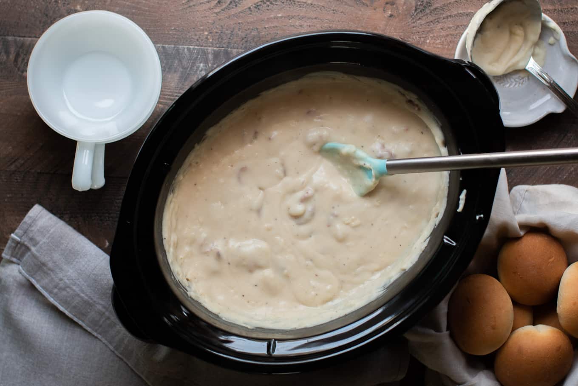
[request] From the camera's point of view, is the creamy potato soup seen at (301, 202) more than 1000 mm away? Reply YES or NO.
[reply] NO.
[request] the depth at the mug handle seen at (88, 166), in millimetres?
[reply] 660 mm.
[request] quick q: the spatula head under 1400 mm from the cam? Reply YES or NO.
[reply] YES.
[request] depth of the dinner roll seen at (480, 315)
In millimetres, please.
[reply] 646 mm.
[request] What is the depth value of the black slow cooker, in millimetres?
[reply] 614 mm.
[request] From the camera, how far is the spot at pixel (88, 12), in millimetres?
[reply] 678 mm.
[request] What's the straight distance from the mug handle seen at (88, 166) over to the spatula head seen at (355, 166), in millimetres?
[reply] 220 mm.
[request] From the camera, how far is the spot at pixel (326, 244), in millimetres?
[reply] 656 mm.
